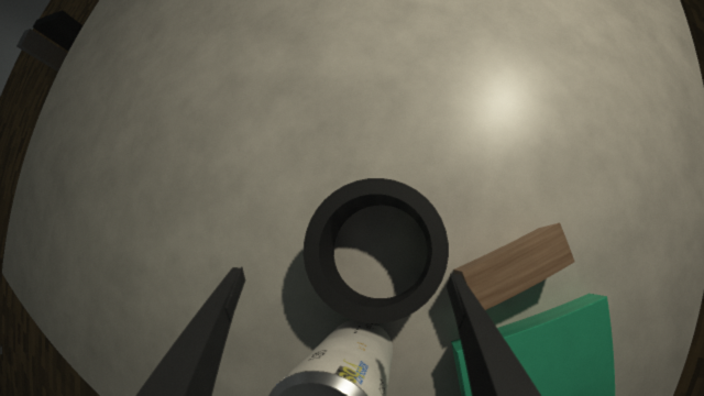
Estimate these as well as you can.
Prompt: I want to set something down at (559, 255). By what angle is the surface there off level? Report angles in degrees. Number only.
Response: 0

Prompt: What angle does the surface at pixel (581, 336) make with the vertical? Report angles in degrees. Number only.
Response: 90

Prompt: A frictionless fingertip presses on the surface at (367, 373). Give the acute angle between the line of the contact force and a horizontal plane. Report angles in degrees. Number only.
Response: 0

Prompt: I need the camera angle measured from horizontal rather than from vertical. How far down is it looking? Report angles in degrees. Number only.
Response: 76

